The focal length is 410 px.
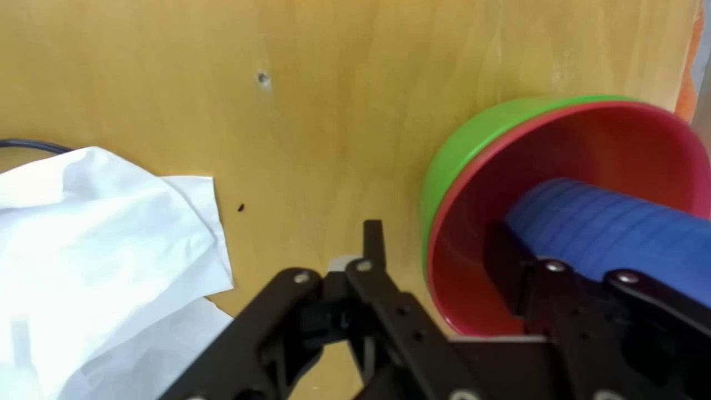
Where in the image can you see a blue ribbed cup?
[605,228]

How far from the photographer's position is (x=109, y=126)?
6.70 inches

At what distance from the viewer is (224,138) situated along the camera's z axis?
0.180m

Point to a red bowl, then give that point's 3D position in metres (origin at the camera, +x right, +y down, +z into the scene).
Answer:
(477, 300), at (0.059, 0.049, 0.201)

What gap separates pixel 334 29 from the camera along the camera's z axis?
0.165 meters

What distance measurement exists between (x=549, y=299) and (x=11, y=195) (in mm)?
203

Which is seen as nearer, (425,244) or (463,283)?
(425,244)

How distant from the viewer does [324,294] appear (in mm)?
118

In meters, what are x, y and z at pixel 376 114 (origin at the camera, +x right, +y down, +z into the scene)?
(0.009, -0.040, 0.184)

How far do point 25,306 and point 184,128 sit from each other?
0.291 feet

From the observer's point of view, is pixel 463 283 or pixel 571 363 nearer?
pixel 571 363

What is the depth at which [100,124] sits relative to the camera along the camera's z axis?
169 mm

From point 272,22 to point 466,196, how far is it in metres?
0.121

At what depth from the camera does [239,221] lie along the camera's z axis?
0.656ft

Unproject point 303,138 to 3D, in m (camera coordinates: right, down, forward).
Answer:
(-0.025, -0.029, 0.185)

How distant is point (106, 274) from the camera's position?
0.167 meters

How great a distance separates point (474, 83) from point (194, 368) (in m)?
0.158

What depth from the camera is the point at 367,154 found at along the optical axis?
0.193 metres

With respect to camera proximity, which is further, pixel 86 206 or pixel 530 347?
pixel 86 206
